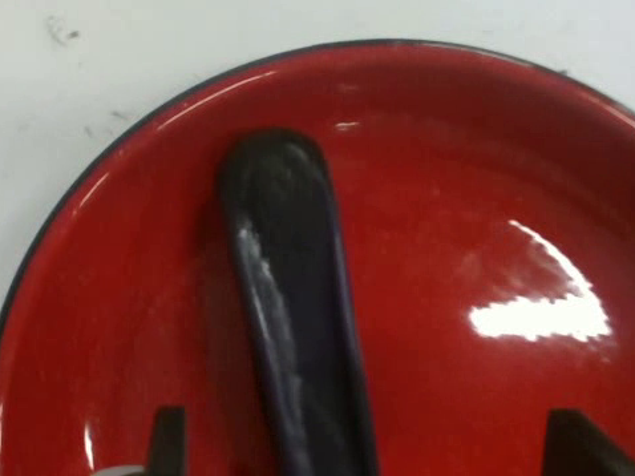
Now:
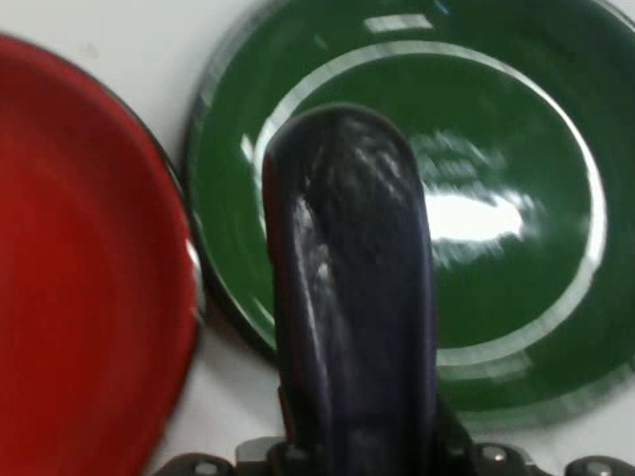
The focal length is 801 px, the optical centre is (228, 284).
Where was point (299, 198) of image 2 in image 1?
moved
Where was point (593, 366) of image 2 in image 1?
out of view
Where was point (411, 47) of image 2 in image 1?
out of view
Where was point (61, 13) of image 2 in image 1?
[527, 32]
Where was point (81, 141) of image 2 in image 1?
[599, 191]
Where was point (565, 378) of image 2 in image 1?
out of view
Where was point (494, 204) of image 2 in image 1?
out of view
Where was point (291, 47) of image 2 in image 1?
out of view
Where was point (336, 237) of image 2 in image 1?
moved
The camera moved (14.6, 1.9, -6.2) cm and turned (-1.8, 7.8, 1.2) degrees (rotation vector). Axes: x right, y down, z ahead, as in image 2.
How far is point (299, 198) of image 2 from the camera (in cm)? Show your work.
Match in image 1: it moved, so can't triangulate
Depth ≈ 15.9 cm
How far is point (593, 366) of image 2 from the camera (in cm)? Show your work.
Match in image 1: out of view, so can't triangulate
Depth ≈ 33.7 cm
